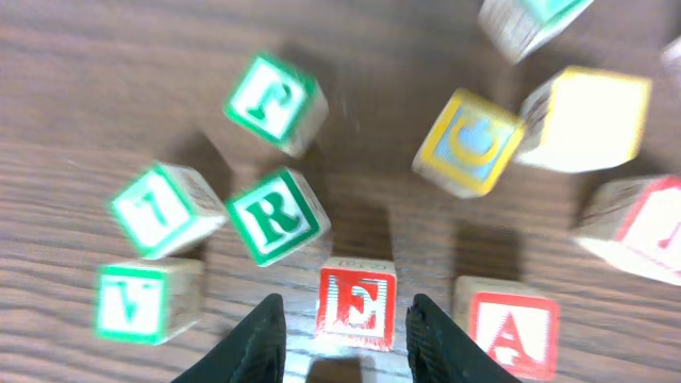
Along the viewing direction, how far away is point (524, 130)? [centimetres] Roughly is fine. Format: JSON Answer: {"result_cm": 15}
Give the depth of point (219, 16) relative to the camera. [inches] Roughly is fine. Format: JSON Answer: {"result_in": 7}
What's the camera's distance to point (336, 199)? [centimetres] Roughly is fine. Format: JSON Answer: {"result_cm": 17}
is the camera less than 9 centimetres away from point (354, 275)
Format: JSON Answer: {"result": false}
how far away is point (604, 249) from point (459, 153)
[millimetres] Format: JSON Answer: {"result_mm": 73}
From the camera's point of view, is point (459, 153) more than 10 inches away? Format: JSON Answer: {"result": false}
